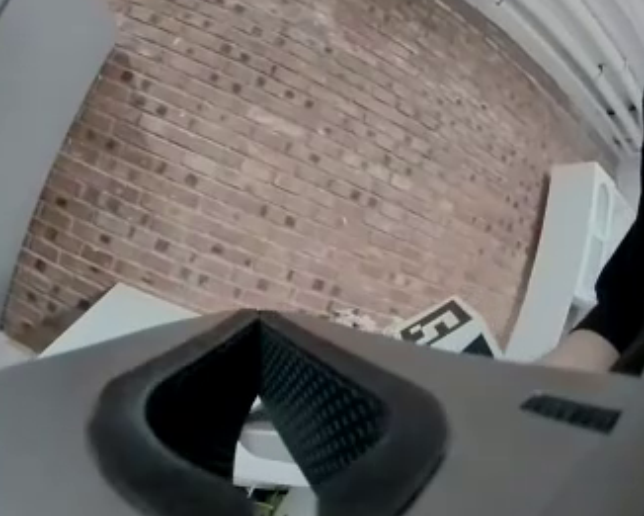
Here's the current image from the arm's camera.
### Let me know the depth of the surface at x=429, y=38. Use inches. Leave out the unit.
44.1

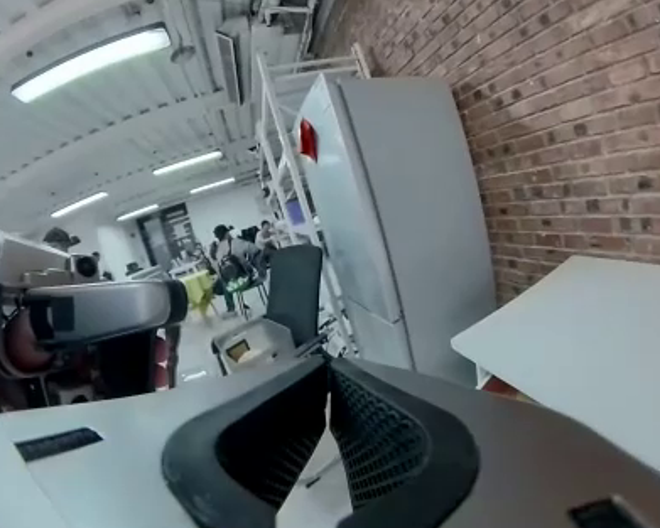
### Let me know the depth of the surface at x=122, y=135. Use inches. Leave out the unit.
94.7

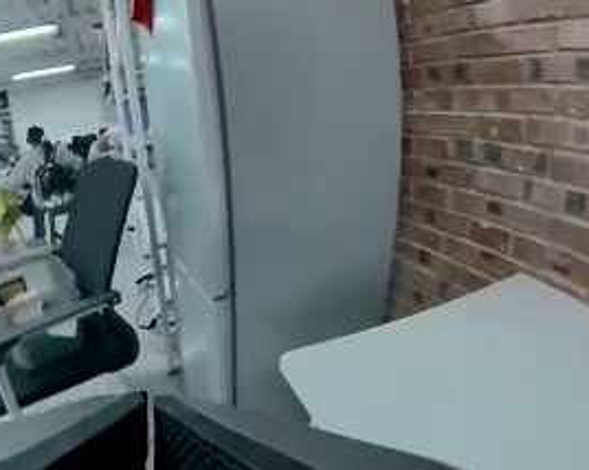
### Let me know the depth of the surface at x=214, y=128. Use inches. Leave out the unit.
23.8

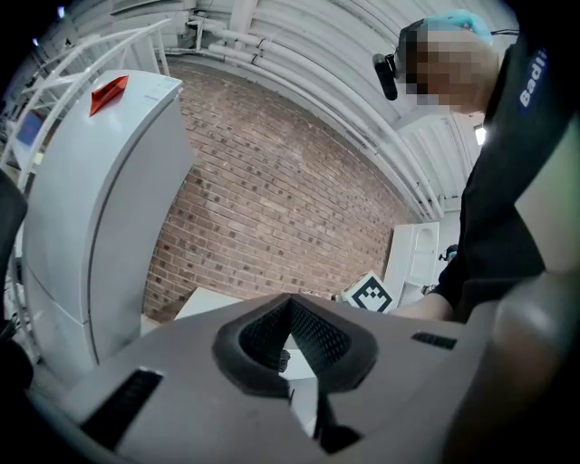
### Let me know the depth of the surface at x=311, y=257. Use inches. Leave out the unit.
42.7

